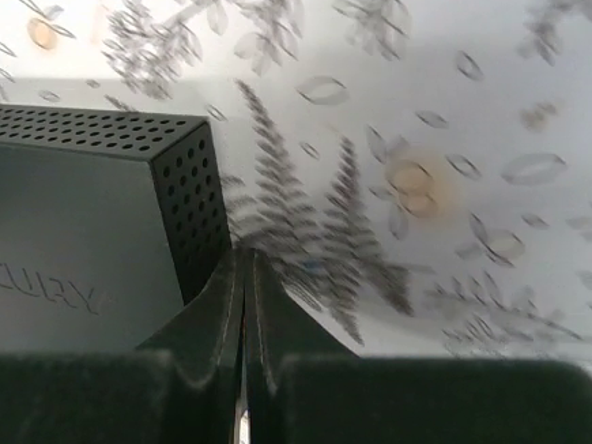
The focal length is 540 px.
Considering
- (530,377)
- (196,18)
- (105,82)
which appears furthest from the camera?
(105,82)

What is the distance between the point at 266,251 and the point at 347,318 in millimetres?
29

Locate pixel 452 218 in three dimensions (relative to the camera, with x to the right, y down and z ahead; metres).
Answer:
(0.034, -0.001, 0.120)

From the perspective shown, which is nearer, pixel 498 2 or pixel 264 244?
pixel 498 2

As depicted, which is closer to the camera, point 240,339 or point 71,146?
point 240,339

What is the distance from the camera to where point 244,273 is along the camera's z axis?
12.6cm

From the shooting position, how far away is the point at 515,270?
0.398 feet

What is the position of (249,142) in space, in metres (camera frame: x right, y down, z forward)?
(-0.012, -0.020, 0.131)

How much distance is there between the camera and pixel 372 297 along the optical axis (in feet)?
0.465

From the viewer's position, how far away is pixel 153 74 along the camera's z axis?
132 millimetres

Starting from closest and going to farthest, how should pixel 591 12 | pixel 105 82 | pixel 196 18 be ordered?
pixel 591 12 → pixel 196 18 → pixel 105 82

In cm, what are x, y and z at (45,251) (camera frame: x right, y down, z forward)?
(-7.2, 0.8, 14.8)

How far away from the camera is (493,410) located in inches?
1.32

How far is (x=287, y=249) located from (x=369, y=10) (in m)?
0.066

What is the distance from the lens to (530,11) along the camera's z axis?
93 millimetres

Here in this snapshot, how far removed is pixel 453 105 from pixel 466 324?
56 mm

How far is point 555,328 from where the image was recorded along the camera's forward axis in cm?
12.5

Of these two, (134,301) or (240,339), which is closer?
(240,339)

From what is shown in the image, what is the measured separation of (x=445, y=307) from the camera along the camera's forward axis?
0.134m

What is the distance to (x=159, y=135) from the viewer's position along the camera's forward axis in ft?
0.412

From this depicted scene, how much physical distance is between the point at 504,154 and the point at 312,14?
0.156ft

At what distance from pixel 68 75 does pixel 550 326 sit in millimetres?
138

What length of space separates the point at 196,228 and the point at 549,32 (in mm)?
88
